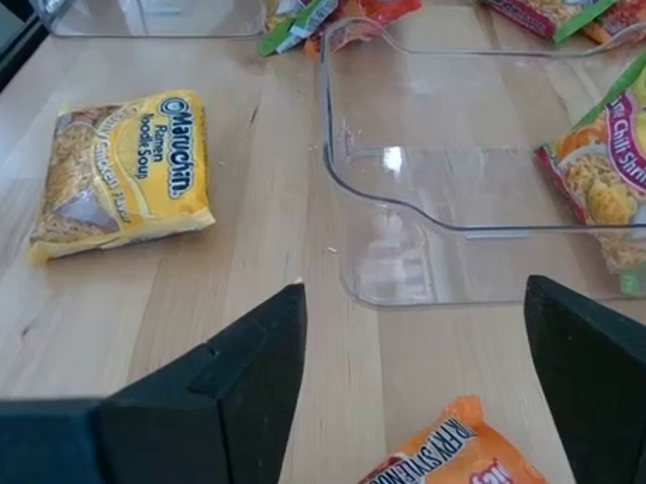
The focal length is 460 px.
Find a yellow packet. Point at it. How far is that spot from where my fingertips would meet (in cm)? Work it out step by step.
Where the fingertips would meet: pixel (407, 311), depth ≈ 10.9 cm
Yellow packet: pixel (125, 197), depth ≈ 28.4 cm
Forward = object depth − fingertip depth = 28.4 − 10.9 = 17.5 cm
Right of the fingertips ≈ -15.8 cm
Down from the fingertips ≈ -4.1 cm
Distance = √(forward² + right² + down²) = √(17.5² + (-15.8)² + (-4.1)²) = 23.9 cm
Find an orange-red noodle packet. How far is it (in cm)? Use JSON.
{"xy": [456, 455], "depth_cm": 19.6}
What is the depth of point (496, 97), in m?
0.437
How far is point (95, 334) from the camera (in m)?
0.259
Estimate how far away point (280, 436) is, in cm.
8.6
